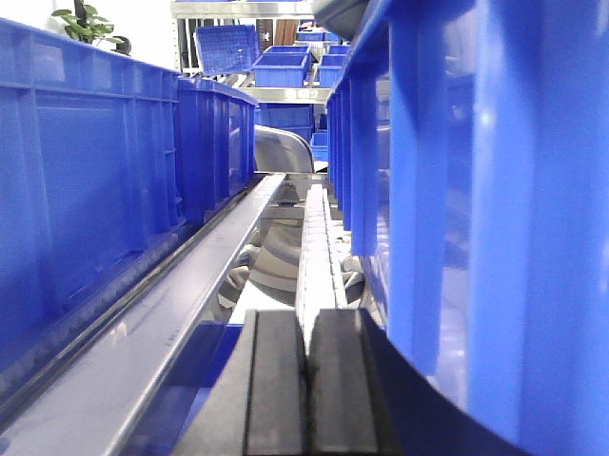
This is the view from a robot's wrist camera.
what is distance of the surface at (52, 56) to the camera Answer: The depth is 259 millimeters.
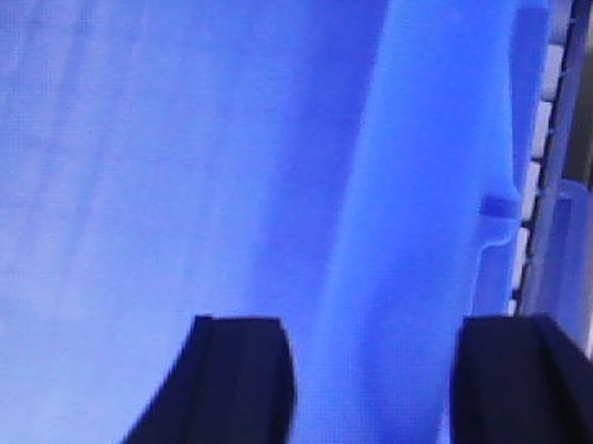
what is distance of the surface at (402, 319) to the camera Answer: The depth is 121 millimeters.
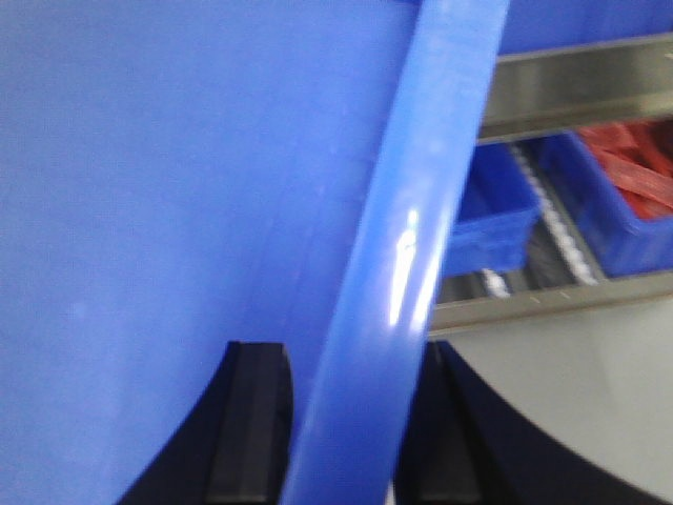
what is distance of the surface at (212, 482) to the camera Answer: The depth is 73 millimeters.
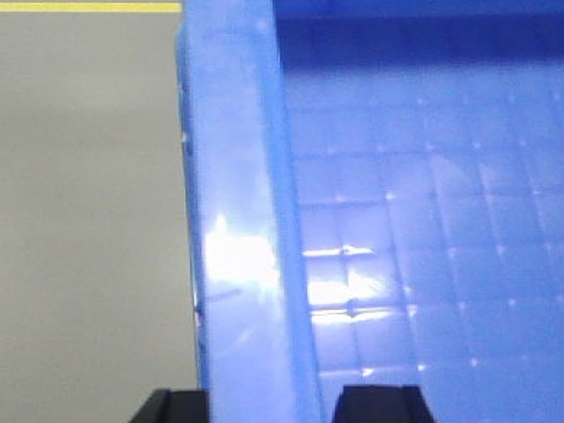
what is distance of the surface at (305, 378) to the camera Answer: The depth is 111 millimeters.
